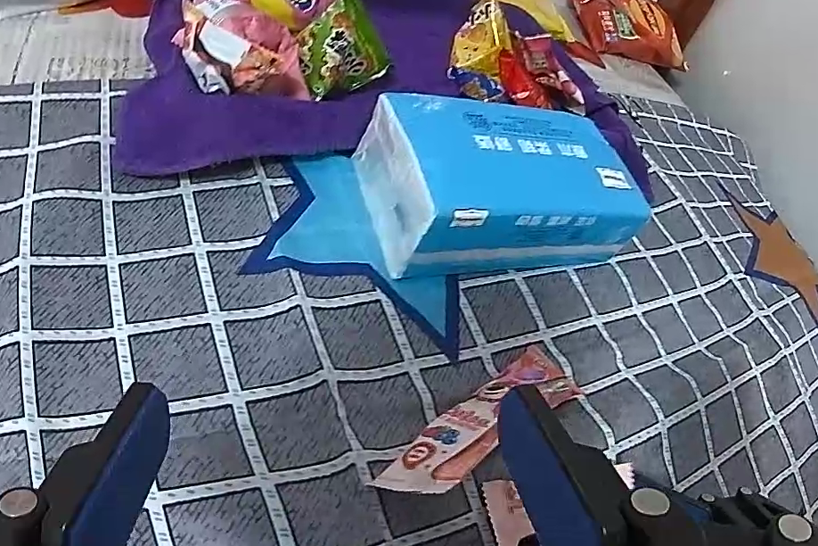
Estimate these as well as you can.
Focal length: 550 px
1. From the camera's view, to reach the blue tissue pack, which way must the purple towel at pixel (x=173, y=126) travel horizontally?
Right
2. The orange-red snack bag at pixel (x=618, y=21) stays where it is. Does the purple towel at pixel (x=173, y=126) need to be moved left or right to reach it?
Right
3. Does the blue tissue pack have a width larger than 14 centimetres? Write 1 for yes and 0 for no.
0
4. relative to the camera, is the blue tissue pack farther or closer than the orange-red snack bag at pixel (x=618, y=21)?
Closer
5. To reach where the purple towel at pixel (x=173, y=126) sits, must the orange-red snack bag at pixel (x=618, y=21) move closer to the camera or farther from the camera?
Closer
6. In the image, is the purple towel at pixel (x=173, y=126) up or down from the orange-red snack bag at pixel (x=618, y=21)?
Down
